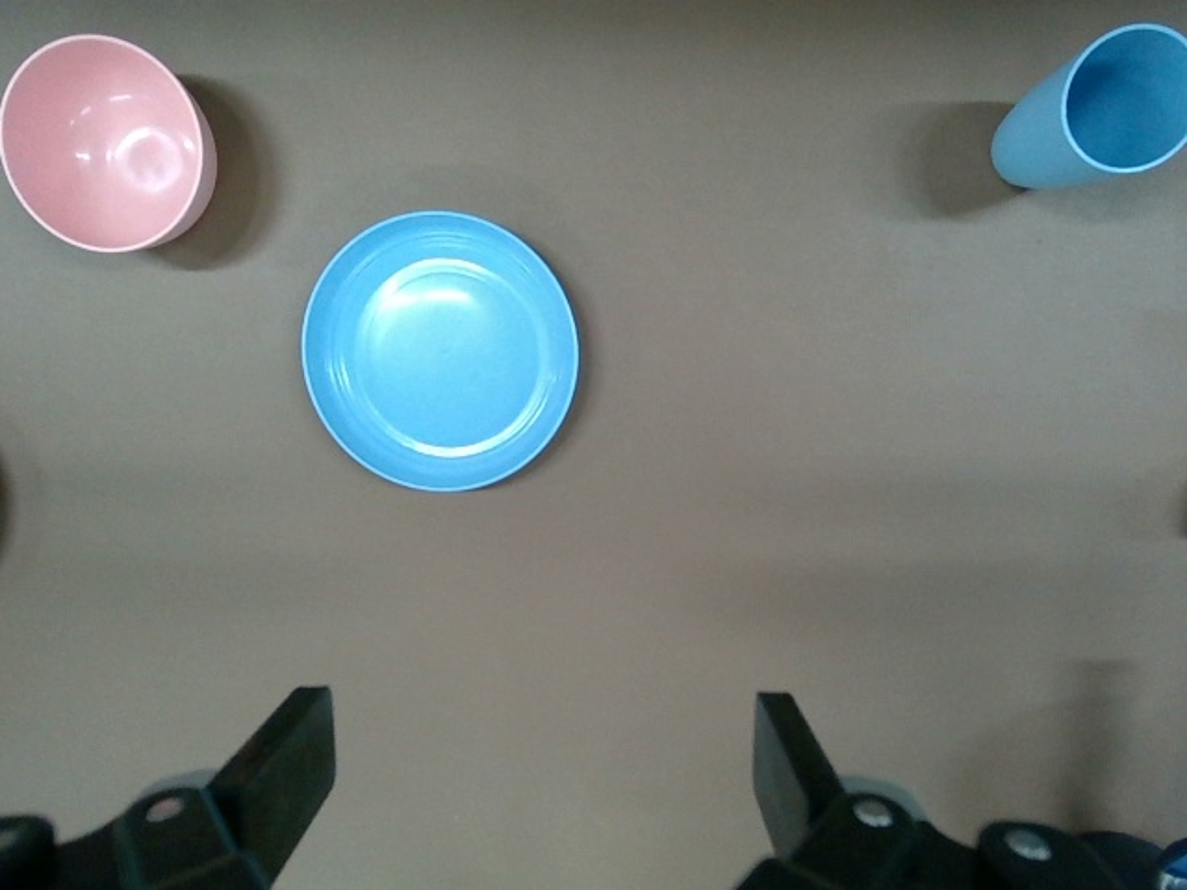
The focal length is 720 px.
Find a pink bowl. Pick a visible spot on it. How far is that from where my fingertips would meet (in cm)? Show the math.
Where the fingertips would meet: at (551, 709), depth ≈ 16.4 cm
Pink bowl: at (104, 143), depth ≈ 50.3 cm
Ahead = object depth - fingertip depth = 50.3 - 16.4 = 33.9 cm
Right of the fingertips ≈ -33.8 cm
Down from the fingertips ≈ -27.5 cm
Distance = √(ahead² + right² + down²) = √(33.9² + (-33.8)² + (-27.5)²) = 55.2 cm
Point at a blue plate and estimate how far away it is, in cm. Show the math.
Position in the image: (440, 349)
Edges: (340, 251), (540, 451)
Size in the image = √((540 - 340)² + (451 - 251)²) = 283 px
Real size ≈ 20.2 cm
Distance = focal length × real size / size in the image = 720 × 20.2 / 283 = 51.4 cm
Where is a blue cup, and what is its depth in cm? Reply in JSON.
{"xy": [1091, 110], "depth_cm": 46.7}
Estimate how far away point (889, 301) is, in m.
0.519
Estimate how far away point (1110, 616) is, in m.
0.551
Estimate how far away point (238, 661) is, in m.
0.580
